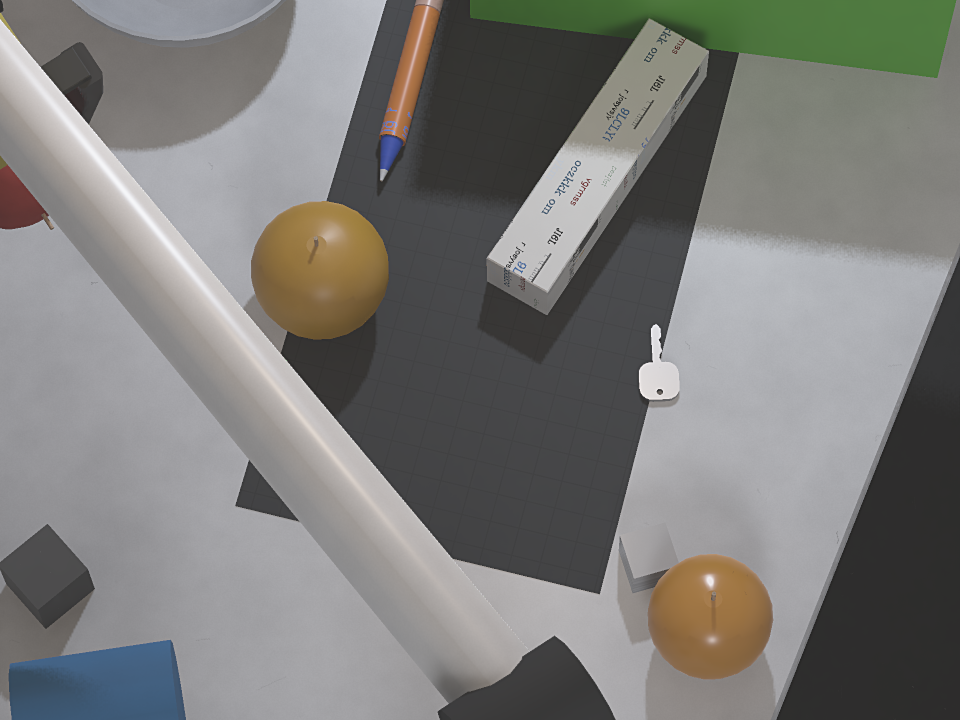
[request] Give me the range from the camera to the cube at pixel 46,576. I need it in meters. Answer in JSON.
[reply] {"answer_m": 2.12}
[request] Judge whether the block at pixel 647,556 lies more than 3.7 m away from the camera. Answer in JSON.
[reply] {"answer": false}
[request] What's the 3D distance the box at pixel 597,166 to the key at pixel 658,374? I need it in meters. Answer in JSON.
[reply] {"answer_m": 0.13}
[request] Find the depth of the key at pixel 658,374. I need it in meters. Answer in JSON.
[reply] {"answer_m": 2.20}
